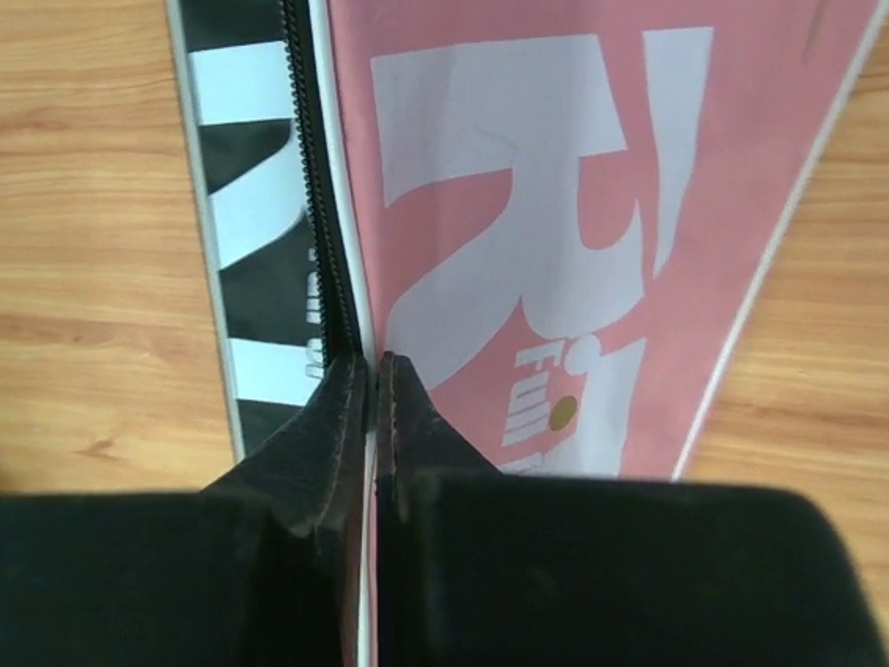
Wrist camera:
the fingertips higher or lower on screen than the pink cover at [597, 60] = Lower.
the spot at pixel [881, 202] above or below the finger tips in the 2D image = Above.
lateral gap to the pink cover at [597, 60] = Right: 7.8 centimeters.
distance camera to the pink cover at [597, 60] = 21.5 centimeters.
